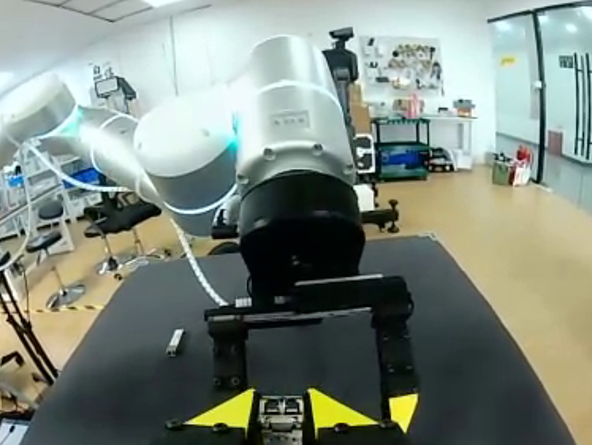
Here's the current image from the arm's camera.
Query: Is the distance from the camera to point <428, 265> greater than the distance to point <421, 146>?
Result: Nope.
Query: Compare the depth of point <545, 295> and point <418, 304>. Which is farther? Answer in a sentence.
Result: The farther one is point <545, 295>.
Query: Say which is nearer to the lens: point <526, 64> or point <290, 418>. Tell me briefly.
Result: Point <290, 418>, I think.
Query: From where this photo was taken, how far away is point <497, 209>? I need it in meters. A rough figure will do. Answer in a sentence.
Result: It's about 2.7 m away.
Query: Please estimate how far point <497, 209> lies from point <421, 146>. I need it in meters. A rough figure will do. Answer in a sentence.
Result: They're about 1.4 m apart.
Query: Find the real distance, not the image one, between point <545, 295> and point <290, 418>. I need it in meters. A rough figure will do. Tell me briefly.
Result: Roughly 2.0 m.
